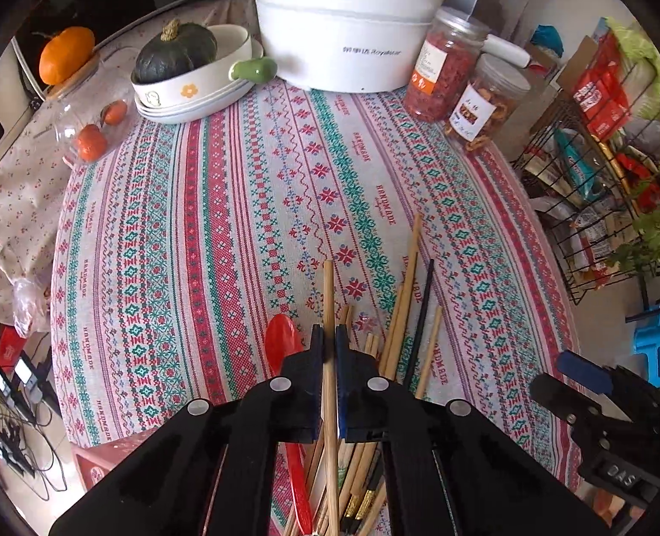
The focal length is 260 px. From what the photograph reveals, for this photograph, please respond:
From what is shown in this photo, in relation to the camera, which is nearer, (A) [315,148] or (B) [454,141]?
(A) [315,148]

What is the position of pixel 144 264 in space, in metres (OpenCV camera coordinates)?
(-0.173, -0.004, 0.202)

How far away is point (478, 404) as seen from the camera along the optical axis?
185mm

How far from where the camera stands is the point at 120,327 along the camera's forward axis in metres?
0.181

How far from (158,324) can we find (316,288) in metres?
0.142

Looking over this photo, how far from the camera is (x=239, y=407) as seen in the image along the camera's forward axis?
2.61 inches

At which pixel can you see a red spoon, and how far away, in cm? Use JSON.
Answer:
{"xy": [282, 337], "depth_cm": 18.6}

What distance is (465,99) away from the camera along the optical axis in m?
0.221

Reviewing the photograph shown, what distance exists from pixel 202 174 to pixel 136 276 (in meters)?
0.120

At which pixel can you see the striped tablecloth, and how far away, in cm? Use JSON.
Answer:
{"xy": [228, 228], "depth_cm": 21.9}

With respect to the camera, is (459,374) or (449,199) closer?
(459,374)

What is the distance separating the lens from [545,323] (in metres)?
0.211

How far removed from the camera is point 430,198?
0.249 meters

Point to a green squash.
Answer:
(173, 54)

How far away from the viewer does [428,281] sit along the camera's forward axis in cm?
21.8

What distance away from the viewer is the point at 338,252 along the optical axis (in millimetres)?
222

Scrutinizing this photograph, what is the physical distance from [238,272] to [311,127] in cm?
17.7

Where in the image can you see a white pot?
[348,36]

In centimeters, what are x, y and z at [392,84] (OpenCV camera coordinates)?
(7.8, -23.1, 26.7)

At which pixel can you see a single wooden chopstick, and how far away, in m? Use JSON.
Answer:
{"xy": [328, 288], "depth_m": 0.150}

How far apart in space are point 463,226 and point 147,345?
31.9 centimetres

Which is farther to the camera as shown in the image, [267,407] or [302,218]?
[302,218]
